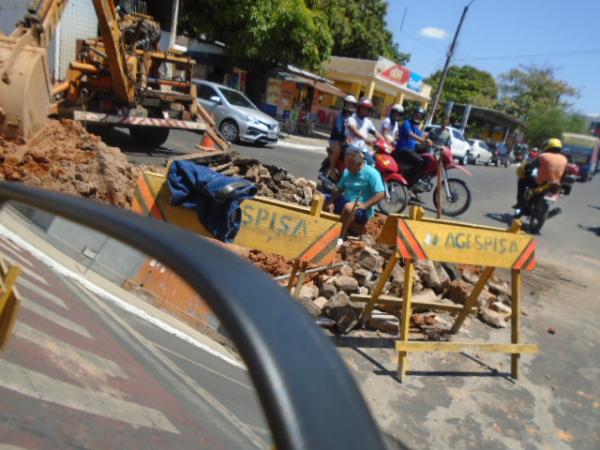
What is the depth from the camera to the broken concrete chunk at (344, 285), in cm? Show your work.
Opposite edges: (333, 281), (358, 290)
Physical span across the view ≈ 26.6 cm
Apparent span = √((358 - 333)² + (290 - 281)²) = 27 px
Focal length ≈ 480 px
Depth = focal length · physical span / apparent span = 480 · 26.6 / 27 = 472.9 cm
